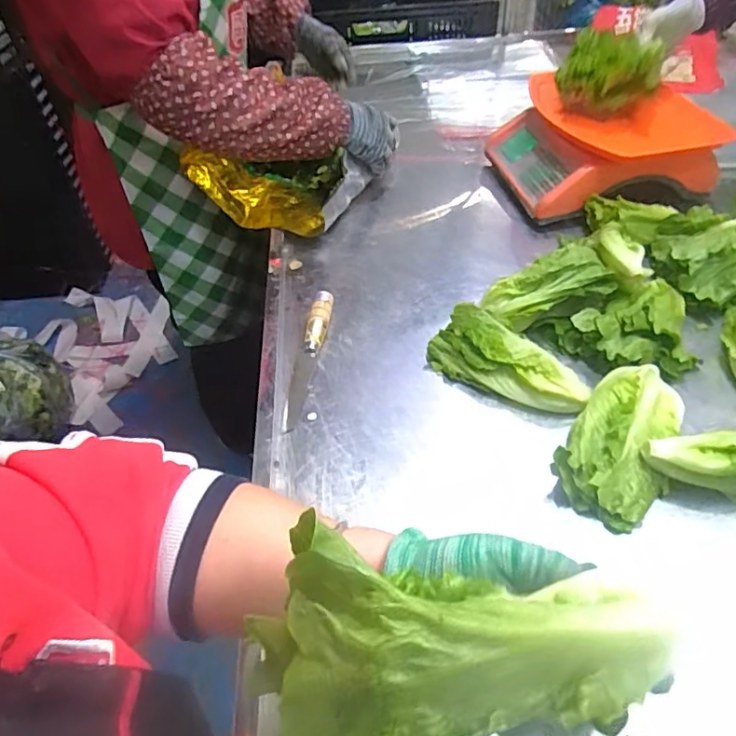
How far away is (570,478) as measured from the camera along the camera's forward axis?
0.532m

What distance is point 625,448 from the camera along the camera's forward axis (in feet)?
1.757

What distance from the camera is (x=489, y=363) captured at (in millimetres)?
631

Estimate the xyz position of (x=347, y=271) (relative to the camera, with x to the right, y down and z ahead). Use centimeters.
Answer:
(-2.9, -14.0, 80.9)

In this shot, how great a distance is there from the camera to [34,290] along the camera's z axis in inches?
81.01

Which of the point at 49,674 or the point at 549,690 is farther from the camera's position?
the point at 549,690

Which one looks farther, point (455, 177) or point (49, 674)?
point (455, 177)

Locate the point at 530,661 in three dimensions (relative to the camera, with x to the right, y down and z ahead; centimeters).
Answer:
(6.3, 11.3, 22.7)

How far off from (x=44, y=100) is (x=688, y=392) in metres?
1.830

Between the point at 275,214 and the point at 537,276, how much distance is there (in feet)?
1.403

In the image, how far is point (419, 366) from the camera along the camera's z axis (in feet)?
2.228

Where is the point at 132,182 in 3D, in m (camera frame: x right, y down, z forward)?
(-0.365, -0.289, 0.866)

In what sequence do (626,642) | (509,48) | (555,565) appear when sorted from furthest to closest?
1. (509,48)
2. (555,565)
3. (626,642)

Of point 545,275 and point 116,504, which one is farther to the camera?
point 545,275

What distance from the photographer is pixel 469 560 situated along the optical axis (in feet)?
0.975

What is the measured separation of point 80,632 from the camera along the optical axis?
0.228m

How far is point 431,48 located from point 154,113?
3.218 feet

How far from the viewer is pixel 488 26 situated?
1.395 m

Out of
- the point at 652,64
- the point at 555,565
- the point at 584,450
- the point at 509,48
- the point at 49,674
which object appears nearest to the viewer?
the point at 49,674

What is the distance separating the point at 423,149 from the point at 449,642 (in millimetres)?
1005

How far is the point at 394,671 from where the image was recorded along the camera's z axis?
0.226 metres

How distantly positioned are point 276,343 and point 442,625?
0.490 metres

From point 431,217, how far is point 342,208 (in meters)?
0.147
